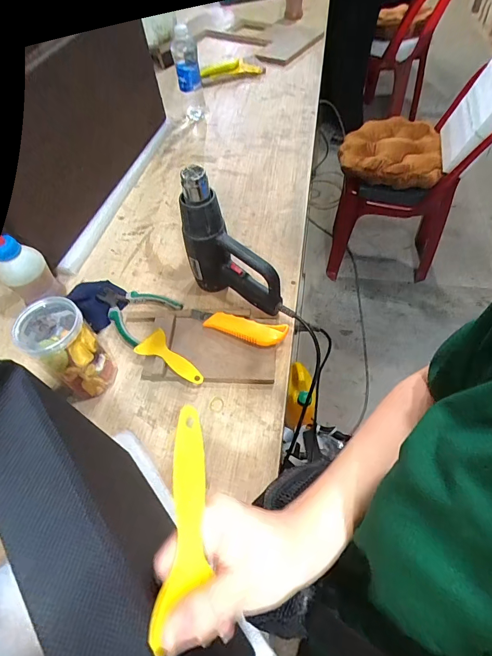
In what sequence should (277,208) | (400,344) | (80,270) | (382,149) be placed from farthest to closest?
(400,344) > (382,149) > (277,208) > (80,270)

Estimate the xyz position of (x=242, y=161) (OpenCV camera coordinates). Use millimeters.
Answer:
(-10, -420, 942)

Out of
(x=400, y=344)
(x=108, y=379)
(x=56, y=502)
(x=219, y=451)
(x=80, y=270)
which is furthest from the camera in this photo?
(x=400, y=344)

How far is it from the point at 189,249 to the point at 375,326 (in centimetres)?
126.7

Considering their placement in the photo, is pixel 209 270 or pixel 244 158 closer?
pixel 209 270

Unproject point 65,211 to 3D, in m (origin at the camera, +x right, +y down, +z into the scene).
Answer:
(-0.585, -0.379, 1.214)

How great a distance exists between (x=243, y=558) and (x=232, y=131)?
3.447ft

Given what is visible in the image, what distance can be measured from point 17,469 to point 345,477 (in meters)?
0.23

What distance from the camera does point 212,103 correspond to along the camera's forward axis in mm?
1099

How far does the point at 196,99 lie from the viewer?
104.4cm

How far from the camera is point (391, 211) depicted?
1497 mm

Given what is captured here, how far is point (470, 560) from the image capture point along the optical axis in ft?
0.54

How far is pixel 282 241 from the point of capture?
2.482 feet

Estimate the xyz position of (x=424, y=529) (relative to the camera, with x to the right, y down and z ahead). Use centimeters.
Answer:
(8.8, 9.9, 18.4)

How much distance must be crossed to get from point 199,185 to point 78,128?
720 millimetres

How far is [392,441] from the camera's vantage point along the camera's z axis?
310 mm

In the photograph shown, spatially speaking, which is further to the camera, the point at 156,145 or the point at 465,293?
the point at 465,293

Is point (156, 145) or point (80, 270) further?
point (156, 145)

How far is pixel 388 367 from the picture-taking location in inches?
60.22

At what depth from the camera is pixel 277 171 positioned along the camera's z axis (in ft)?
3.02

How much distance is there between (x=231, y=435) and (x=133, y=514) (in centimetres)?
16.0

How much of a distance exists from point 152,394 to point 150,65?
0.77 m

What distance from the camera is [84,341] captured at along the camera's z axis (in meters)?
0.51
